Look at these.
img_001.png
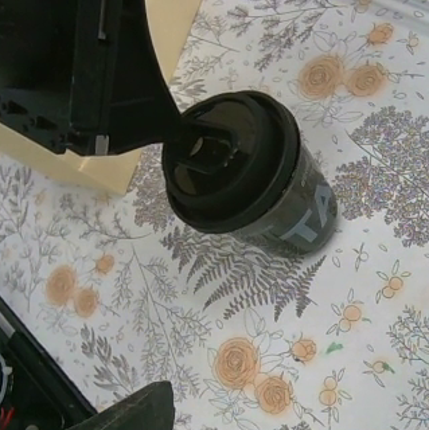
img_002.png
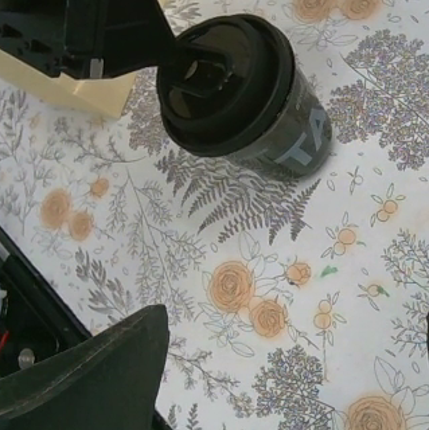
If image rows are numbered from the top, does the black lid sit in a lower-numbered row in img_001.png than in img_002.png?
no
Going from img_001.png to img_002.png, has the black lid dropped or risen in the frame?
risen
